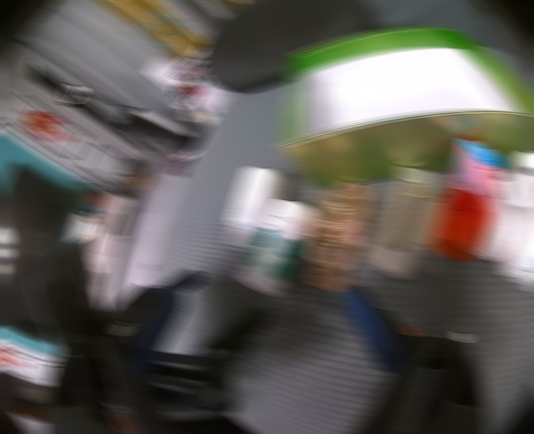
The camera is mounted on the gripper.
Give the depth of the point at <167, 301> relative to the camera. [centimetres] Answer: Close to 8.4 centimetres.
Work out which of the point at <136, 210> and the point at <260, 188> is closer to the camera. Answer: The nearer one is the point at <260, 188>.
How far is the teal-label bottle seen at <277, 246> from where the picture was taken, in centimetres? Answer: 16.1 centimetres or so.
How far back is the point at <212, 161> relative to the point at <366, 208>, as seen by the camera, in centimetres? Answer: Approximately 18.3 centimetres.
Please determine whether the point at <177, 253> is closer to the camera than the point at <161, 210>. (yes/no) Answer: Yes
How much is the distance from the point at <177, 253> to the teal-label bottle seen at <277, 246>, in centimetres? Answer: It comes to 19.8 centimetres.
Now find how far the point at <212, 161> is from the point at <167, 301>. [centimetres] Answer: Approximately 30.5 centimetres.
